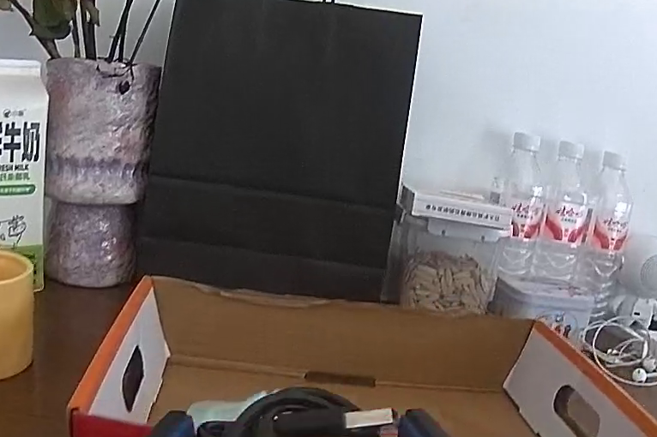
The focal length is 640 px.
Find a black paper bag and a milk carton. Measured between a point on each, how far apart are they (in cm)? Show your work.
Black paper bag: pixel (280, 129), depth ≈ 63.0 cm
Milk carton: pixel (3, 164), depth ≈ 56.8 cm
Difference across the image ≈ 26.9 cm
Depth difference = 63.0 - 56.8 = 6.2 cm
Straight-line distance = sqrt(difference across the image^2 + depth difference^2) = sqrt(26.9^2 + 6.2^2) = 27.6 cm
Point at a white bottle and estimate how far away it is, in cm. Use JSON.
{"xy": [566, 203], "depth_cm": 71.8}
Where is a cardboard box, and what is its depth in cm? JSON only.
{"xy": [499, 381], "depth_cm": 53.1}
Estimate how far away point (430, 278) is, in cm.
65.8
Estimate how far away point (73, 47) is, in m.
0.589
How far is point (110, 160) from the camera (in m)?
0.624
